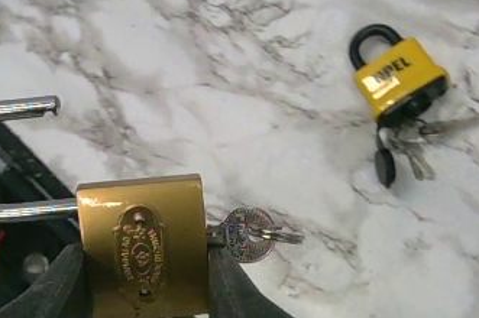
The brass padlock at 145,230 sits 5 inches from the camera.
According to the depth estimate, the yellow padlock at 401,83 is 13 inches from the camera.
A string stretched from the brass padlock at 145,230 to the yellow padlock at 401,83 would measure 10 inches.
